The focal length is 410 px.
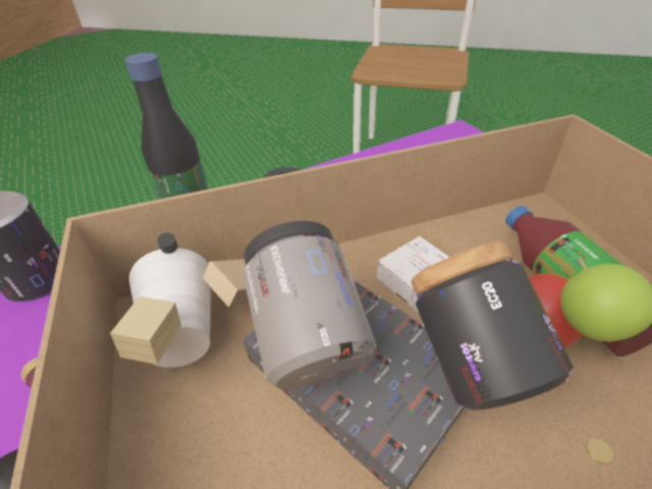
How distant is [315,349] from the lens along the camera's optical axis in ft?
0.915

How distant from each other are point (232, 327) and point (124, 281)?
13.6 cm

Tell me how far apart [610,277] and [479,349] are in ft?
0.409

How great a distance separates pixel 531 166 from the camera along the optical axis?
559 mm

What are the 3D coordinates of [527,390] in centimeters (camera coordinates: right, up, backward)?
(13.0, -9.4, -26.6)

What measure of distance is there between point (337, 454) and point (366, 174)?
291 millimetres

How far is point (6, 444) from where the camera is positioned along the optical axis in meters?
0.359

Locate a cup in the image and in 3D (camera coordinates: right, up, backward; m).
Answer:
[188,294], at (-0.129, -0.047, -0.387)

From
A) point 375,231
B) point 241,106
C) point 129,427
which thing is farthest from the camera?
point 241,106

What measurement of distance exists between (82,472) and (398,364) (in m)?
0.255

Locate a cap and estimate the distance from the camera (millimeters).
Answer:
[167,242], 401 millimeters

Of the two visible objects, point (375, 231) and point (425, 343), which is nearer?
point (425, 343)

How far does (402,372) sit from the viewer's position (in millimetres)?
357

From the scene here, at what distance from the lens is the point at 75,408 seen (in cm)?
31.0

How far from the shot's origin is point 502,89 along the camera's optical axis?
260.4 centimetres

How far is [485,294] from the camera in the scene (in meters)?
0.285

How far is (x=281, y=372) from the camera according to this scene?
28.8cm

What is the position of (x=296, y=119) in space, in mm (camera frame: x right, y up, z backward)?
(-167, 718, -2370)

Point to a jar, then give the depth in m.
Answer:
[305, 306], 0.294 m

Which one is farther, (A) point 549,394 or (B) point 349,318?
(A) point 549,394

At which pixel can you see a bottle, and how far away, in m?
(164, 132), 0.435 m
